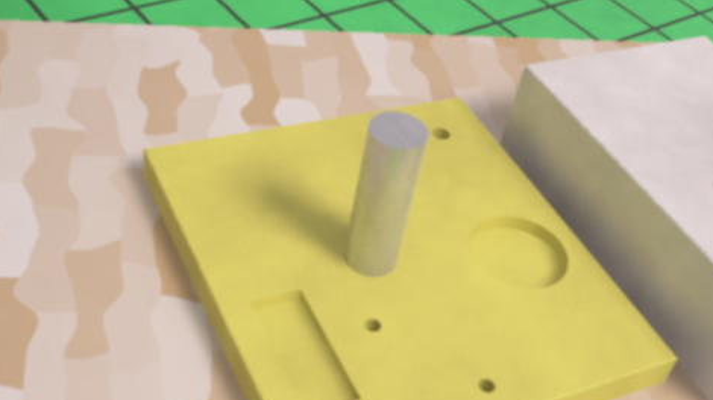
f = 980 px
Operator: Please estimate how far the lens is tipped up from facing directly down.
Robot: 49°
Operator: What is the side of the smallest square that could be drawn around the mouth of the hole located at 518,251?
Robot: 36 mm
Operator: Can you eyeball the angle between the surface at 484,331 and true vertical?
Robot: 90°
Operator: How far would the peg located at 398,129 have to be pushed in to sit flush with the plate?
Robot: 54 mm
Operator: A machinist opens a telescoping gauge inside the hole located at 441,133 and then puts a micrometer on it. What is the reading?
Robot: 7 mm
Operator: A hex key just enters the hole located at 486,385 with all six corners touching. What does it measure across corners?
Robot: 5 mm
